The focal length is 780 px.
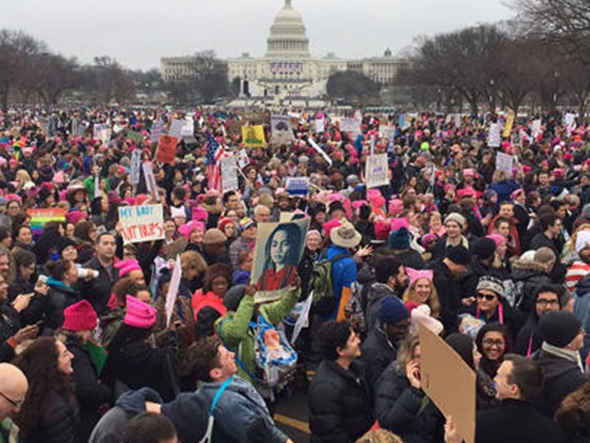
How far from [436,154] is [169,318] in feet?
52.3

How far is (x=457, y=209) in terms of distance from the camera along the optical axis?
9806 mm

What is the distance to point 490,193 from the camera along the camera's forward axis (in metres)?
11.6

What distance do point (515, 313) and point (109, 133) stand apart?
21.8m

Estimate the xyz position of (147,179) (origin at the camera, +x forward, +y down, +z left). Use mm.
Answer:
(12246, -664, 2339)

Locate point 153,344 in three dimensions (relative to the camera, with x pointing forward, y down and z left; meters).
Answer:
(5.27, 0.84, 0.96)

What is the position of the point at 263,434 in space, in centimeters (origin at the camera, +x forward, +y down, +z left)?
(346, 95, 14)

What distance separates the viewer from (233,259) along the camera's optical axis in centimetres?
821

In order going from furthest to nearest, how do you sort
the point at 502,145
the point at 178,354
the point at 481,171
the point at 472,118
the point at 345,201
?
the point at 472,118 > the point at 502,145 > the point at 481,171 > the point at 345,201 > the point at 178,354

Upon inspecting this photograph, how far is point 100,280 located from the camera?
7069mm

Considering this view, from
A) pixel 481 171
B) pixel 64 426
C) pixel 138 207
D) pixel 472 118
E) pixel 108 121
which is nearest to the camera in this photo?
pixel 64 426

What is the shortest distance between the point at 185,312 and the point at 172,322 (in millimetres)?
282

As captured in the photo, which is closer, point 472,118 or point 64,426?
point 64,426

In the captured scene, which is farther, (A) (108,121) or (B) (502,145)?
(A) (108,121)

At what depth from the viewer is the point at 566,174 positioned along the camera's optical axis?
1551cm

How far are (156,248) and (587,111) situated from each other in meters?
73.9

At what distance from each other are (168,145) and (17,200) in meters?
5.87

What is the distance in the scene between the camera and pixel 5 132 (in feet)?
93.8

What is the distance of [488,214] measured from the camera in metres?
11.1

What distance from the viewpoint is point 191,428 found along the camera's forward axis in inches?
167

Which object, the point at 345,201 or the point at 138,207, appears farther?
the point at 345,201

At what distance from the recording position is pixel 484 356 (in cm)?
501

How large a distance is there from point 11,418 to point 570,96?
81020 millimetres
